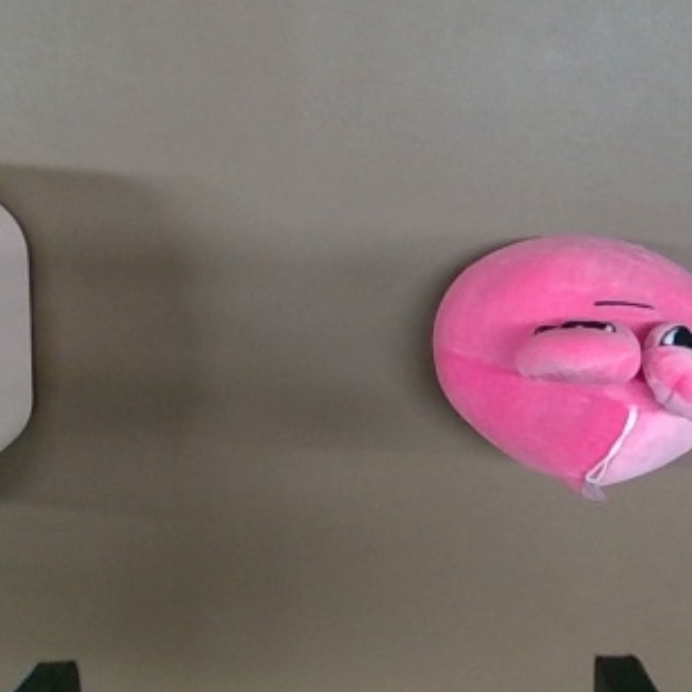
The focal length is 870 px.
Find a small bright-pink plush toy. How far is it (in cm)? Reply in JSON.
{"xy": [587, 356], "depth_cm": 42.3}
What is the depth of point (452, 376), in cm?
54.2
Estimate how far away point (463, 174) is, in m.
0.596
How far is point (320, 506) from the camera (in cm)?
66.6
